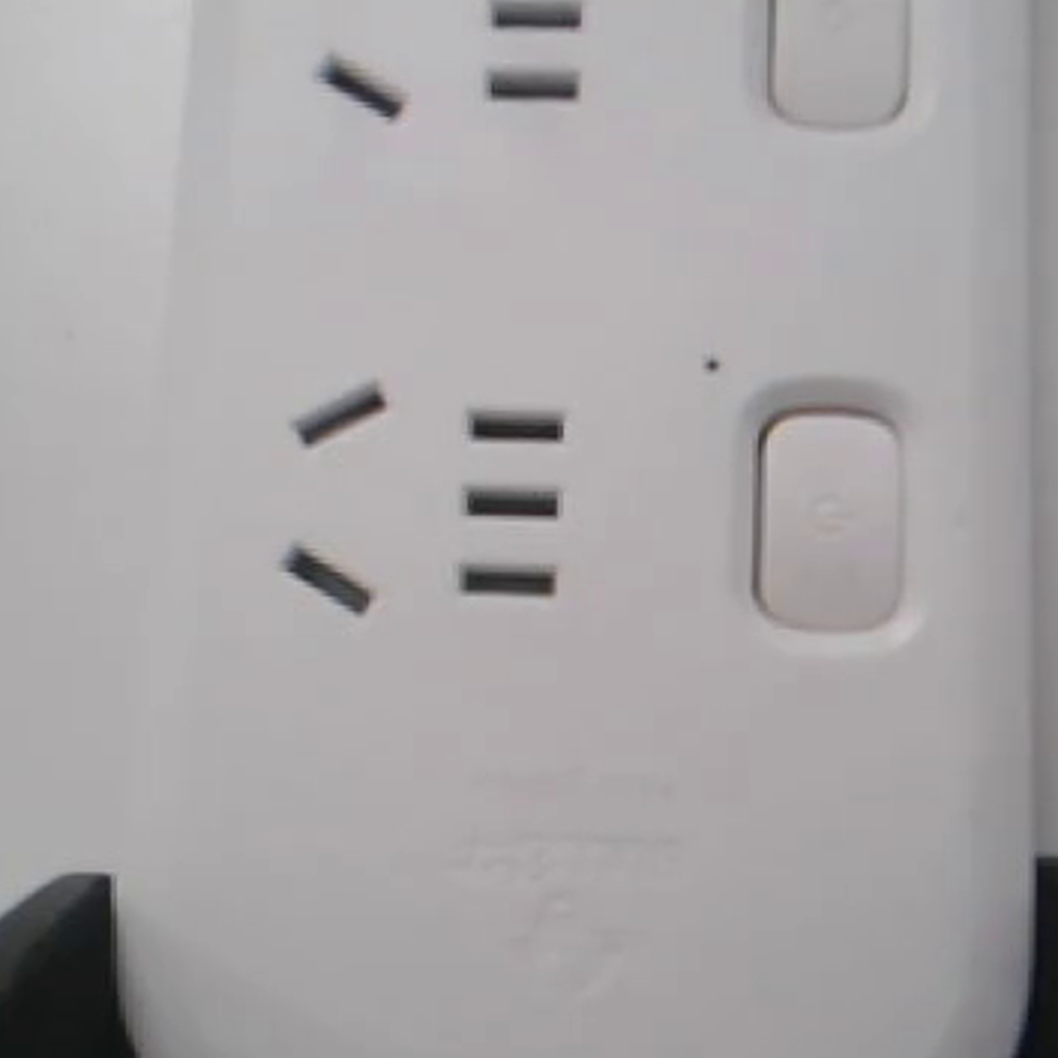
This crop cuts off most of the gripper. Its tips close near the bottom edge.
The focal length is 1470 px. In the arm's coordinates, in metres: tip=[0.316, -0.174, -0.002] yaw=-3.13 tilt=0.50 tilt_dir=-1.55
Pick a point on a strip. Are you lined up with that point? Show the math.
Strip: at (558, 741)
Going straight down, the gripper lands at: (572, 1033)
Offset right in the picture ≈ -0.001 m
Offset up in the picture ≈ 0.023 m
Picture right, in the arm's axes = (cos(yaw), sin(yaw)) = (cos(-3.13), sin(-3.13)) = (-1.000, -0.012)
Picture up, in the arm's axes = (-sin(yaw), cos(yaw)) = (0.012, -1.000)
Move = offset right × picture right + offset up × picture up = -0.001 × (-1.000, -0.012) + 0.023 × (0.012, -1.000) = (0.001, -0.023) m
Target = tip + move = (0.316, -0.174) + (0.001, -0.023) = (0.317, -0.197) m
Length of the move = √(0.001² + (-0.023)²) = 0.023 m
Lined up (within 0.02 m)? 0.023 ≥ 0.02, so no
